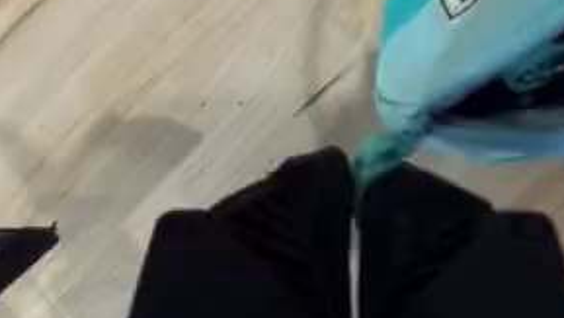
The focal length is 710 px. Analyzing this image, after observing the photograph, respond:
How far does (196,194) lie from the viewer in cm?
35.2

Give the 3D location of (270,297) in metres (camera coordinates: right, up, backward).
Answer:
(-0.002, -0.024, -0.125)

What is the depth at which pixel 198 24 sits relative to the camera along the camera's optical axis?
334mm

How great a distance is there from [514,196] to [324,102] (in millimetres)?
93

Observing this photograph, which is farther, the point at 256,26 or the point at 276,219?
the point at 256,26

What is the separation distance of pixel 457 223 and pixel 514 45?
10.9cm

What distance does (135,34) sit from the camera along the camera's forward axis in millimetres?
346

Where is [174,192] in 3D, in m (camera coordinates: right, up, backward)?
(-0.052, -0.016, -0.356)

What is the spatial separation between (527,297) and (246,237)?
0.054 m

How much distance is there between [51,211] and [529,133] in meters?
0.258

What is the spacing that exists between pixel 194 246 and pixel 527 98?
0.162 m

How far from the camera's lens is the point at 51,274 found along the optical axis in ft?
1.284

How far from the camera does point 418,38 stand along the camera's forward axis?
26.3 centimetres

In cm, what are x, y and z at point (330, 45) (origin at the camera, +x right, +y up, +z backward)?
(2.2, 5.0, -31.4)

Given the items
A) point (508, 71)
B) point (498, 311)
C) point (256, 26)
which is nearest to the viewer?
point (498, 311)

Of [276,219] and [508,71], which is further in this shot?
[508,71]

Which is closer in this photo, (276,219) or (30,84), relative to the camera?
(276,219)

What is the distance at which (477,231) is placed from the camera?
13.8 centimetres

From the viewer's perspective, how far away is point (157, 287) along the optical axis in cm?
12.9

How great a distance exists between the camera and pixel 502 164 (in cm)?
29.8

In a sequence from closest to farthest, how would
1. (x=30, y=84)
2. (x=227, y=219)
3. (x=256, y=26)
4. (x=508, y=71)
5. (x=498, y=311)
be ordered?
1. (x=498, y=311)
2. (x=227, y=219)
3. (x=508, y=71)
4. (x=256, y=26)
5. (x=30, y=84)

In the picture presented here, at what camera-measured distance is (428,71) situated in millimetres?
254

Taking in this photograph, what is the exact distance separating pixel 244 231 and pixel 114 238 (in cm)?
24.4
